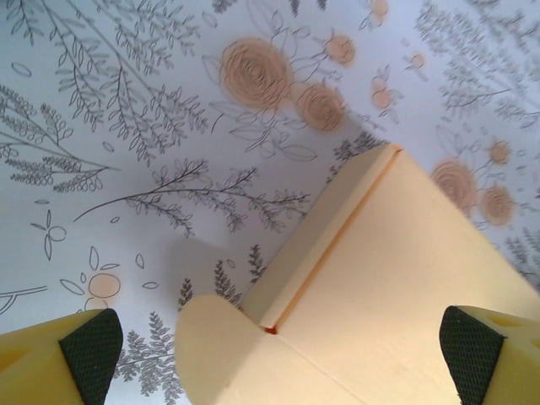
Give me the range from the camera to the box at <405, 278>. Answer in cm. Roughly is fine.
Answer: approximately 15 centimeters
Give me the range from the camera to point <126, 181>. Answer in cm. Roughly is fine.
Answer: approximately 15 centimeters
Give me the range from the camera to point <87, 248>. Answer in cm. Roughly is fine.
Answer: approximately 15 centimeters
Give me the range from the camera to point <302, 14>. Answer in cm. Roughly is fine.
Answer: approximately 19 centimeters
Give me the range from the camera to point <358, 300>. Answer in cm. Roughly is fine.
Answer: approximately 14 centimeters
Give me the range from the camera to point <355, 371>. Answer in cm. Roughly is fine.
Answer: approximately 15 centimeters
